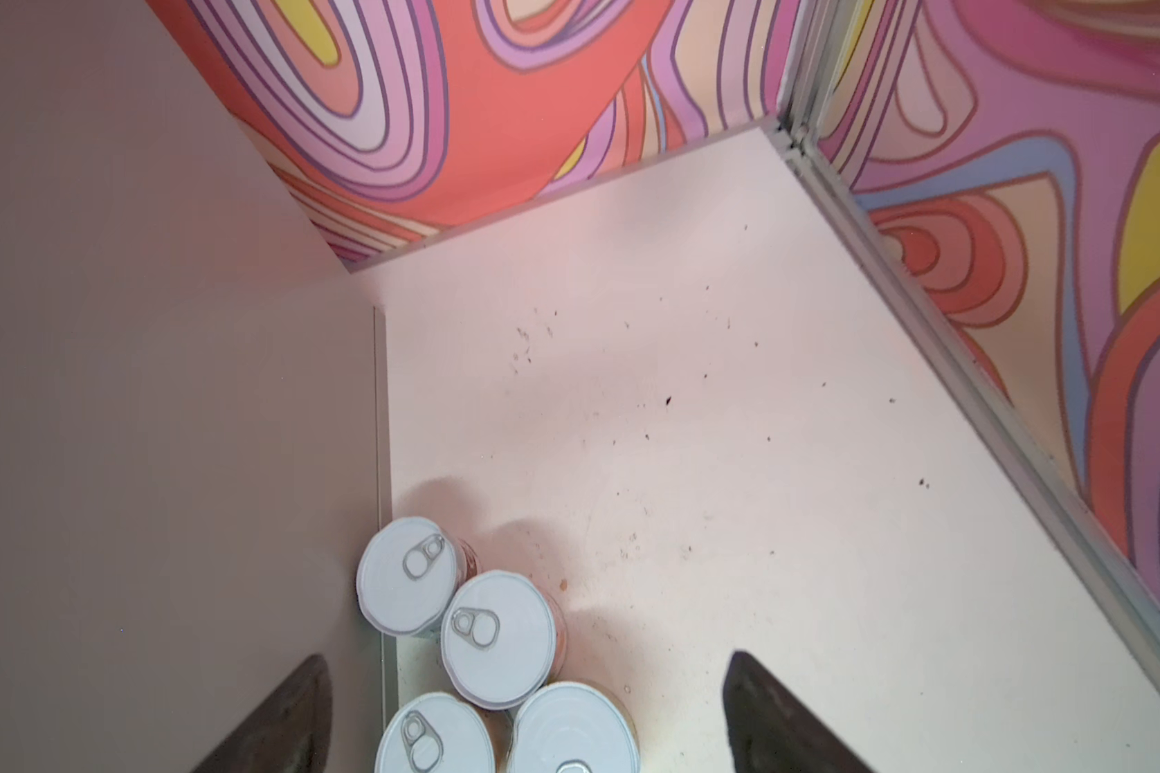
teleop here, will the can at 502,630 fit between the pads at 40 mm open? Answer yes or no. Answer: no
